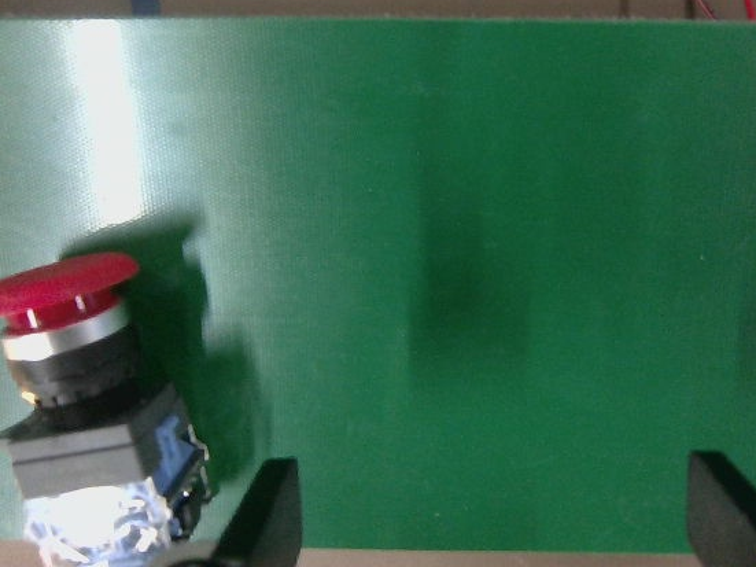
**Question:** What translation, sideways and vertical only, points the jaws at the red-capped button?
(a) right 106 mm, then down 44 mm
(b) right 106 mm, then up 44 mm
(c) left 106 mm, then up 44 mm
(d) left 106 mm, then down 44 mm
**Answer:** c

